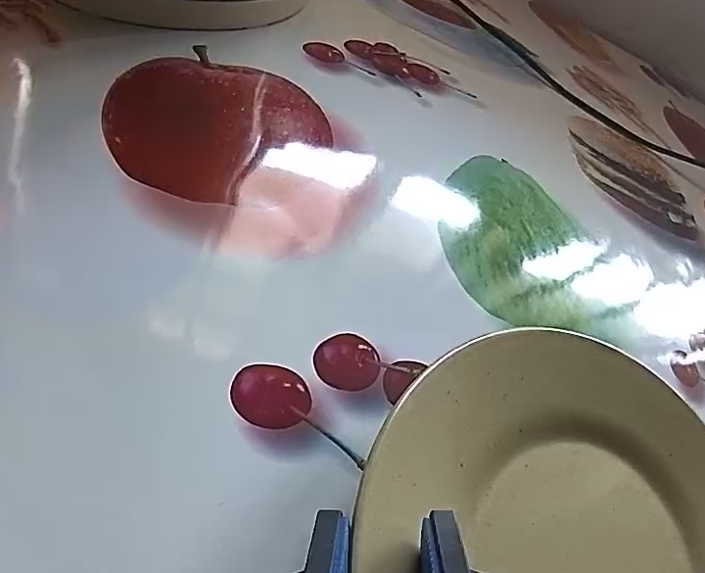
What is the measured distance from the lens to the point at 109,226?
0.16m

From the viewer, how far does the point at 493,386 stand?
0.15 metres

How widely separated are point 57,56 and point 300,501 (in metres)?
0.18

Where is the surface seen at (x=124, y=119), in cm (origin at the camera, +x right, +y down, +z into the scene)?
(-7.7, -5.8, 18.9)

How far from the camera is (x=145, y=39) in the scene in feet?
0.72

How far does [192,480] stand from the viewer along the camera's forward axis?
0.13m

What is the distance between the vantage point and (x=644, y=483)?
159 millimetres

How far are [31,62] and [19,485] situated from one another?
0.517 feet

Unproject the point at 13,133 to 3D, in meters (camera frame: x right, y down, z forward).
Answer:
(-0.109, -0.053, 0.169)

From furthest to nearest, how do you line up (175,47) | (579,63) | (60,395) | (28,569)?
(579,63) > (175,47) > (60,395) > (28,569)

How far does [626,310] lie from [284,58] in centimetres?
17.7

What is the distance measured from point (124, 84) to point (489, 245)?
0.478 ft

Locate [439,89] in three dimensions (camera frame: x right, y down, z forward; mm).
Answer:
(40, -95, 274)

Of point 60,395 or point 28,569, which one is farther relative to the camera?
point 60,395

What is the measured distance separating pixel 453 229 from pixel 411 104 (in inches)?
2.95

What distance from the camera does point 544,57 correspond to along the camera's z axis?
0.36m

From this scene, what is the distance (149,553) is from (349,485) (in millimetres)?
52

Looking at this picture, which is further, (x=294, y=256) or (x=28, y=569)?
(x=294, y=256)

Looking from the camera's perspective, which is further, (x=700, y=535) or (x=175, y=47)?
(x=175, y=47)

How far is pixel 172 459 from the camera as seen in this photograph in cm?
13.0

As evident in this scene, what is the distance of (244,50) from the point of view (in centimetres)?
23.7

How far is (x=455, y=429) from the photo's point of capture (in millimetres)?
138

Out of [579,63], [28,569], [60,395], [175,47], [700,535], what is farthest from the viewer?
[579,63]
